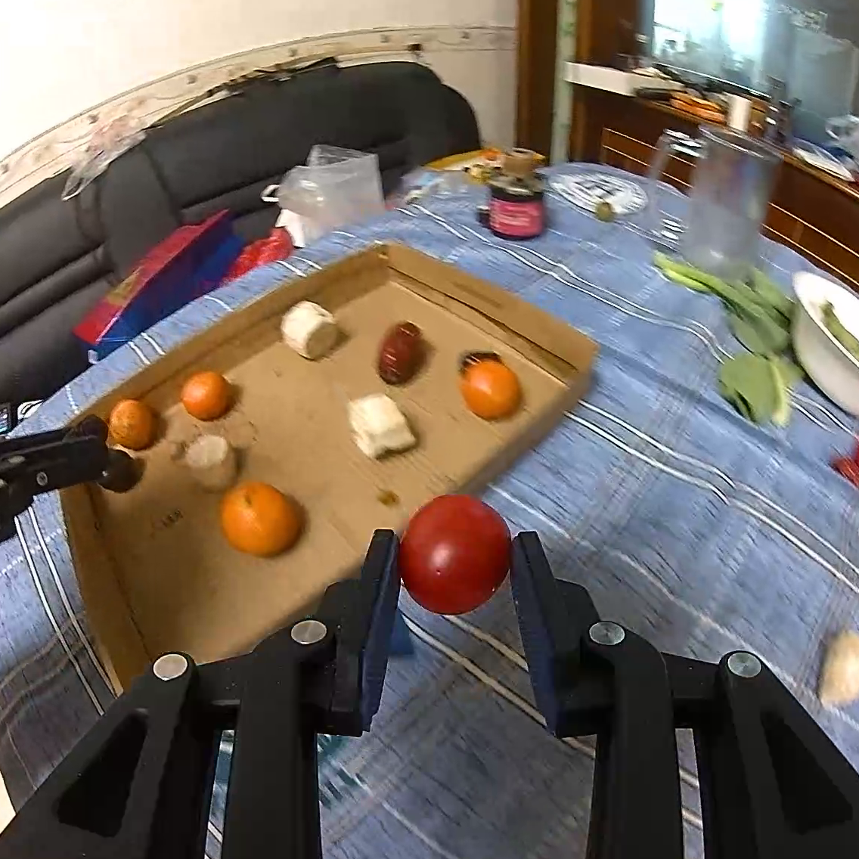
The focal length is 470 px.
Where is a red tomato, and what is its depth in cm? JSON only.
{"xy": [455, 550], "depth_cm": 10.9}
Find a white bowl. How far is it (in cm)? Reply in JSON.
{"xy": [825, 356], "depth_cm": 25.8}
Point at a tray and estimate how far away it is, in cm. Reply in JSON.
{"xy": [161, 578], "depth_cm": 20.1}
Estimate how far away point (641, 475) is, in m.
0.245
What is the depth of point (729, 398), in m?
0.275
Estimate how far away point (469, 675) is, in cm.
17.6
